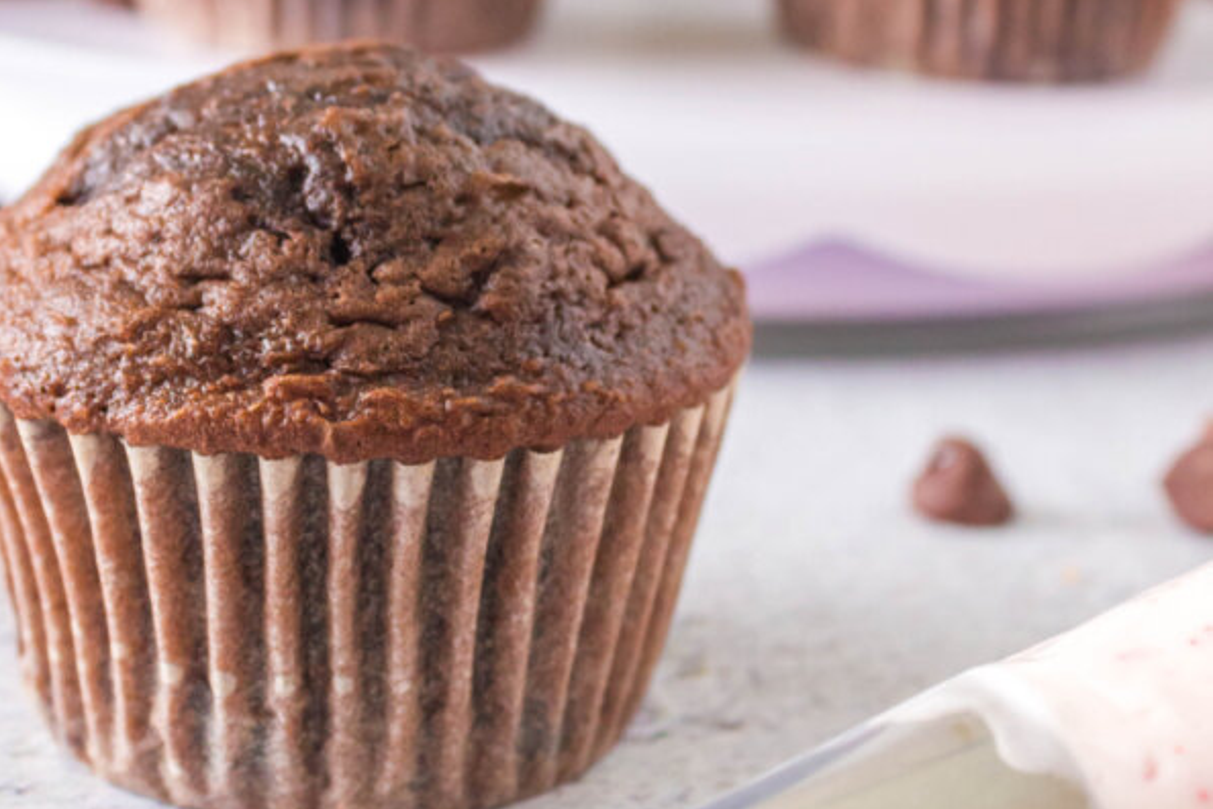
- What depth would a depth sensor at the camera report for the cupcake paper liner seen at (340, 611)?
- 30.2 cm
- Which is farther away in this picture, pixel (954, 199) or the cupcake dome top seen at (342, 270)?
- pixel (954, 199)
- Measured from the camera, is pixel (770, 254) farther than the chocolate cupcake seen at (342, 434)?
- yes
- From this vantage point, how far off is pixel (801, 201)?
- 41.4 cm
